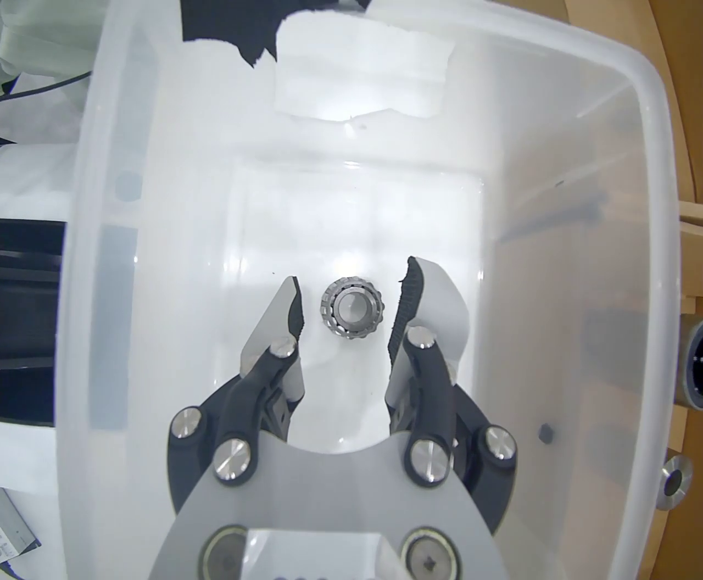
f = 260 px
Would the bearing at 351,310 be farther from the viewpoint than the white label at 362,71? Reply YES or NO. YES
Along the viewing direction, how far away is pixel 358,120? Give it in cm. That's 13.4 centimetres.
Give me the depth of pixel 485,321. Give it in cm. The camera is 16.8 centimetres from pixel 485,321.
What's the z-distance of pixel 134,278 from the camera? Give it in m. Estimated at 0.155 metres.
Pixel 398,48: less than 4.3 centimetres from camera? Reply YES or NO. NO
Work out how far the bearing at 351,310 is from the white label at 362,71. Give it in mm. I get 115 millimetres.
